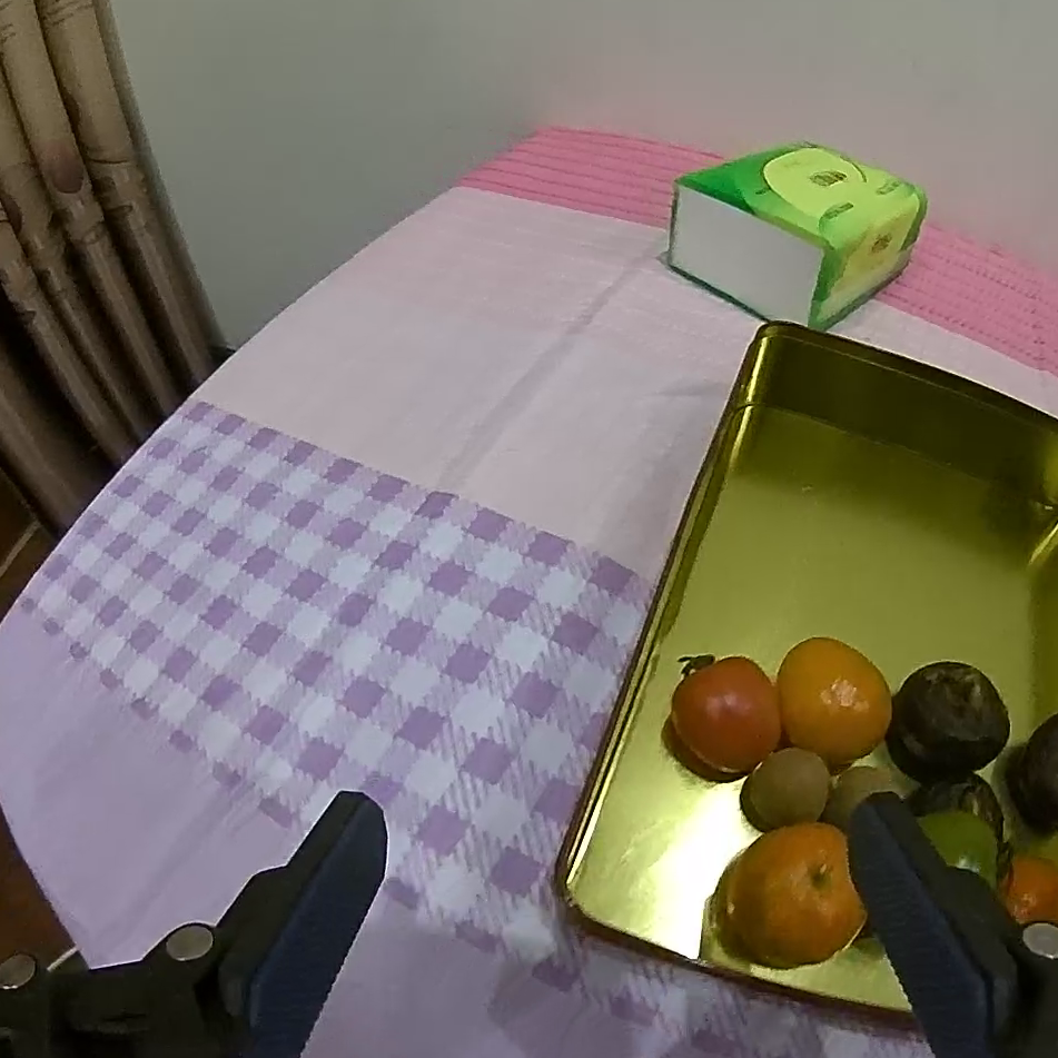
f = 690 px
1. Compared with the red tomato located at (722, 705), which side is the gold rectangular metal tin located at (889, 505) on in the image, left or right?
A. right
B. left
A. right
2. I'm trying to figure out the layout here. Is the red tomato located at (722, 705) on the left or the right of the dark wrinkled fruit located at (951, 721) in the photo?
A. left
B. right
A. left
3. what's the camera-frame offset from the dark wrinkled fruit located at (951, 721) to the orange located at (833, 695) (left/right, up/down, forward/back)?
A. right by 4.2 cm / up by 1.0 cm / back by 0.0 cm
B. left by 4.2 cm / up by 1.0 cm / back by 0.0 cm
B. left by 4.2 cm / up by 1.0 cm / back by 0.0 cm
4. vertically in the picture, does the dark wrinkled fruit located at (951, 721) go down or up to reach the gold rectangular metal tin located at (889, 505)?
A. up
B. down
A. up
